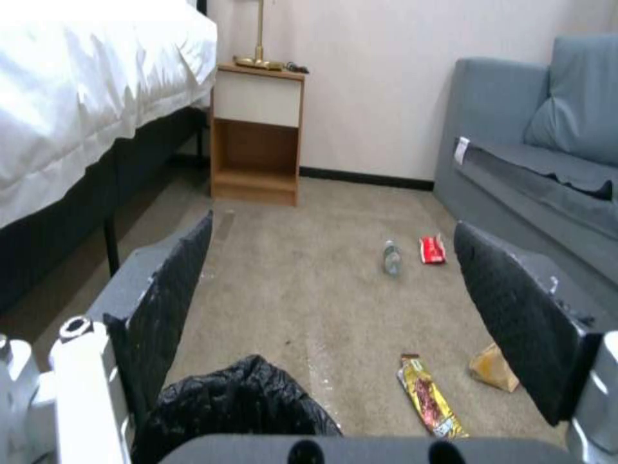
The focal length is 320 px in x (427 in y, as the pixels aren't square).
For the spot at pixel (577,173) versus the crinkly black liner at (238,402), closer to the camera is the crinkly black liner at (238,402).
The range from the camera to the spot at pixel (583,253) is 33.5 inches.
When the spot at pixel (583,256) and the spot at pixel (609,158) are compared by distance to the camera, the closer is the spot at pixel (583,256).
